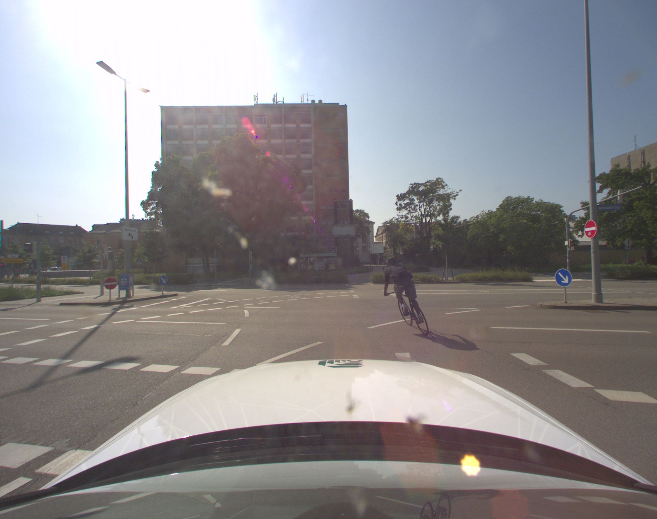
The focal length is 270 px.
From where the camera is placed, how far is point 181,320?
8114 millimetres

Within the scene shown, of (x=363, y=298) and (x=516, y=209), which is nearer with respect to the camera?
(x=363, y=298)

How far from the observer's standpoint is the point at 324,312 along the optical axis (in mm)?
8861

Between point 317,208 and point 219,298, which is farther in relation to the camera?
point 317,208

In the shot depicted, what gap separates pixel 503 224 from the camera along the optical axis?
85.1ft

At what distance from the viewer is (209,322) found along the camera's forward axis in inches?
302

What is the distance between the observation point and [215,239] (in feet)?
116

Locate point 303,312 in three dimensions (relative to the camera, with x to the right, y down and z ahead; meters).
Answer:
(-0.82, 1.70, 8.87)

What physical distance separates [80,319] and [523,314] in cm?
1344

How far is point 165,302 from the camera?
43.1 ft

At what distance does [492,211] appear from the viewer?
95.9 ft

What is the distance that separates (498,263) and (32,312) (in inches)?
1727

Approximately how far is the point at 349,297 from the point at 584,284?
15.8m

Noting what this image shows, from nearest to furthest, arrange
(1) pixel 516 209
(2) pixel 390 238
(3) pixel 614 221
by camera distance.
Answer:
(1) pixel 516 209 → (3) pixel 614 221 → (2) pixel 390 238

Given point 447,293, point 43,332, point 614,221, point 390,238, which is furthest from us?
point 390,238

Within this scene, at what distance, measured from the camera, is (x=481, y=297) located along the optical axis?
11.8m

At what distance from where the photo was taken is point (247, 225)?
37.2 m

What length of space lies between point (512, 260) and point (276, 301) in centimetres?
2878

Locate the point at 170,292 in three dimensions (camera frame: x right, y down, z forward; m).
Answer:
(-11.07, 2.25, 19.47)

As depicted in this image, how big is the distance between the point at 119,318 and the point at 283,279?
653 inches

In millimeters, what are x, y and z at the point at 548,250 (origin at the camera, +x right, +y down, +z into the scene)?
(27261, -1063, 32843)

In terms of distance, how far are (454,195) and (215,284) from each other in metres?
44.5

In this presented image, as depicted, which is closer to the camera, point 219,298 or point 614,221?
point 219,298
